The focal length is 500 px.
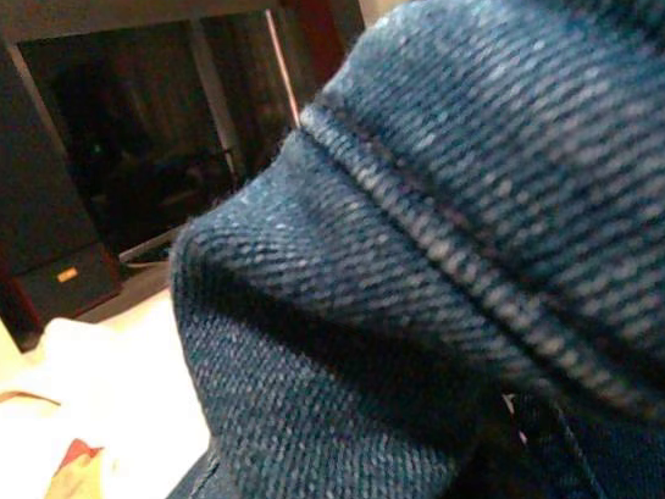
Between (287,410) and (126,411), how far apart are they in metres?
0.39

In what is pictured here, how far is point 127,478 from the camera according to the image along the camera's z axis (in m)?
0.31

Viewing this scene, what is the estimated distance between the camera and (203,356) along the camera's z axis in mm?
58

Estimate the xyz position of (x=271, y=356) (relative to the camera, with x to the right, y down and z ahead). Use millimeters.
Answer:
(-7, 12, 56)

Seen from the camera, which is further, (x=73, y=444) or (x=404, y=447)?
(x=73, y=444)

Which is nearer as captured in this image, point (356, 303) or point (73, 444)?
point (356, 303)

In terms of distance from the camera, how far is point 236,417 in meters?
0.06

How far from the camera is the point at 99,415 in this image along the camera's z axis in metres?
0.39

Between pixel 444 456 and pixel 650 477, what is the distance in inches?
1.69

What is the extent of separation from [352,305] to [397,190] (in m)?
0.01

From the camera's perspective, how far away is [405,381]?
0.06 meters

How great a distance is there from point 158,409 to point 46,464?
8.4 cm

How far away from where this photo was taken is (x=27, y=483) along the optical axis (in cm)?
34.2

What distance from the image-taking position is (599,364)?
0.06 meters

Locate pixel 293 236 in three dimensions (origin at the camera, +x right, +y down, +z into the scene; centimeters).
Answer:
(-0.5, -0.1, 5.8)

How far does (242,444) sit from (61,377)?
0.53 meters

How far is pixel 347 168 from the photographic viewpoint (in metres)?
0.06

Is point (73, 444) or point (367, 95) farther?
point (73, 444)

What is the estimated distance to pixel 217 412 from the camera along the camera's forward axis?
0.188 ft

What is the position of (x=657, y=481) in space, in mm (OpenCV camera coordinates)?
(51, 37, 77)

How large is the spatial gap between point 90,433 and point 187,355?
370 mm
